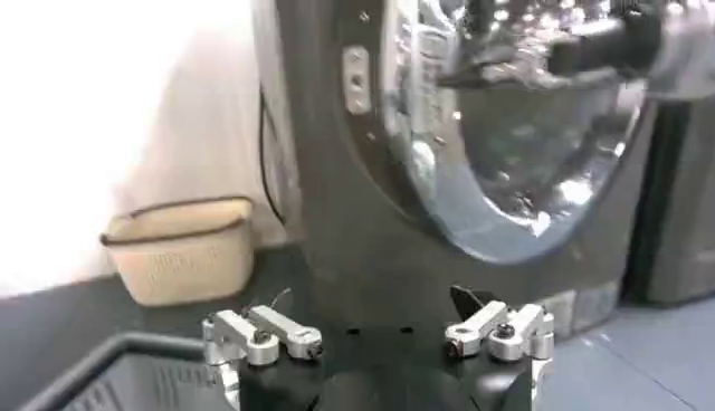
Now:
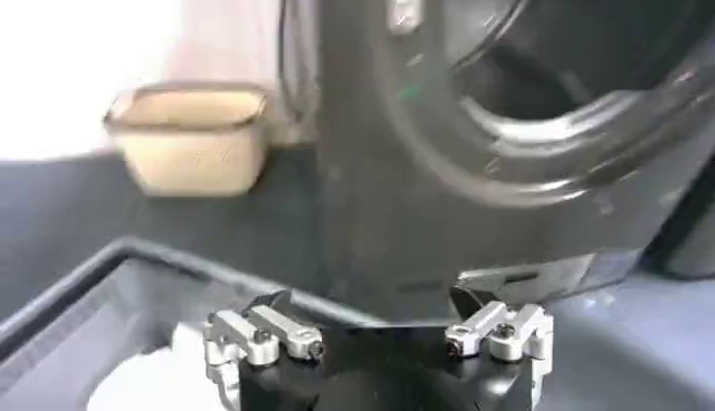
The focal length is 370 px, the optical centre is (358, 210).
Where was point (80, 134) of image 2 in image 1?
[74, 262]
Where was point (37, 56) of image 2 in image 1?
[41, 195]
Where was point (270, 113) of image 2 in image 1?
[258, 218]
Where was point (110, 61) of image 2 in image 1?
[107, 191]
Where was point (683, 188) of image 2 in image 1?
[629, 218]
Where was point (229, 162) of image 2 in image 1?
[221, 264]
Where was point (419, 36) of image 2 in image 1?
[371, 116]
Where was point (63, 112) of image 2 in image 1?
[59, 243]
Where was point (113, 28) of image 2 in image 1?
[112, 163]
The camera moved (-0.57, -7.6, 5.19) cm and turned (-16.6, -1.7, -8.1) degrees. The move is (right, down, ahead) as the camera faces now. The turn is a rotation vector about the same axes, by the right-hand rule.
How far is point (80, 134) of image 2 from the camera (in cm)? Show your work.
Same point in image 1: (74, 262)
Lens distortion: small
Corrected for the turn = (74, 262) rotated by (16.6, 1.7, 8.1) degrees = (90, 115)
Shift in y = 115 − 134 = -19 px
Pixels from centre = 115 − 210 = -95 px
Depth = (focal length × move down − pixels from centre × move ahead) / shift = (370 × (-7.6) − (-95) × 5.19) / (-19) = (-2812 − (-493.05)) / (-19) = -2318.95 / (-19) = 122.0 cm
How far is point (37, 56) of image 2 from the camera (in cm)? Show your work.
Same point in image 1: (41, 195)
Lens distortion: small
Corrected for the turn = (41, 195) rotated by (16.6, 1.7, 8.1) degrees = (50, 38)
Shift in y = 38 − 56 = -18 px
Pixels from centre = 38 − 210 = -172 px
Depth = (focal length × move down − pixels from centre × move ahead) / shift = (370 × (-7.6) − (-172) × 5.19) / (-18) = (-2812 − (-892.68)) / (-18) = -1919.32 / (-18) = 106.6 cm
